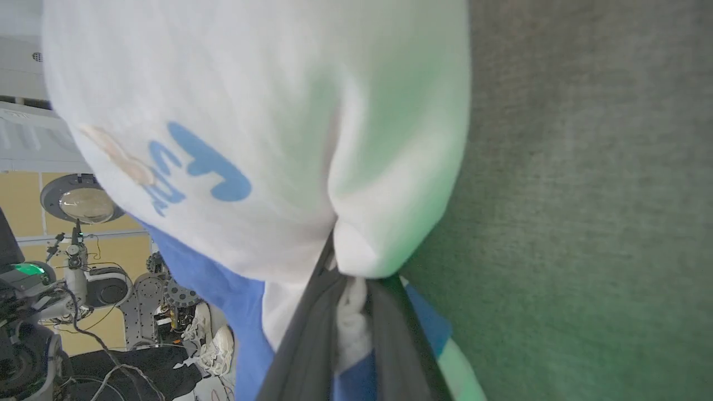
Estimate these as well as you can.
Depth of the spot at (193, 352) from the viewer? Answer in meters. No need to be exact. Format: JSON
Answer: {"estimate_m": 1.26}
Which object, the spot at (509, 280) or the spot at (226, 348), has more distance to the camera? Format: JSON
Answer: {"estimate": "spot at (226, 348)"}
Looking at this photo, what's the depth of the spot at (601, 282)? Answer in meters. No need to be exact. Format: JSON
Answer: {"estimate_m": 0.07}
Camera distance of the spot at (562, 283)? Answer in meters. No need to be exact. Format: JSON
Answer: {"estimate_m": 0.08}
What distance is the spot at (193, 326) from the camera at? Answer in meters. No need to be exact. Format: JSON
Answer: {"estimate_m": 1.32}
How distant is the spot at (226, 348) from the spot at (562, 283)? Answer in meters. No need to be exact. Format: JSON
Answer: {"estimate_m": 1.33}
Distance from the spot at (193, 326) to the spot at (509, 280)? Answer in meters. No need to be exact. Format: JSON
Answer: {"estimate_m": 1.61}
